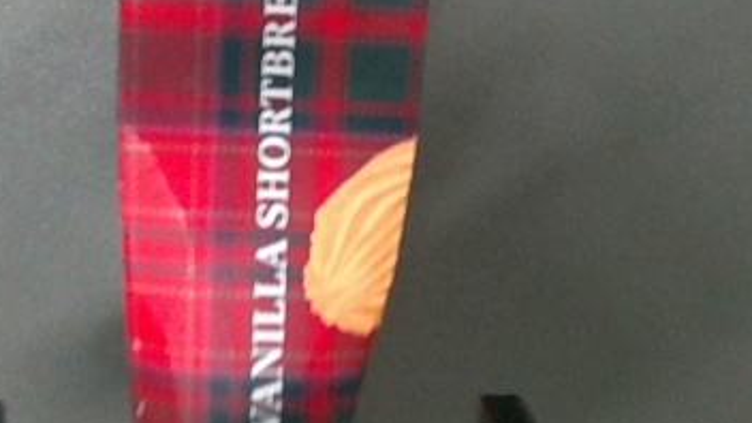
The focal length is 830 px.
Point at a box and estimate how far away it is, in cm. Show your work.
Position in the image: (261, 236)
Edges: (121, 185), (407, 195)
Size in the image = sqrt((407 - 121)^2 + (195 - 185)^2) = 286 px
True size: about 4.0 cm
Depth = focal length * true size / size in the image = 830 * 4.0 / 286 = 11.6 cm
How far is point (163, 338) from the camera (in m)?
0.115
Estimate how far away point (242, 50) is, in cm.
11.1
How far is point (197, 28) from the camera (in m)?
0.110
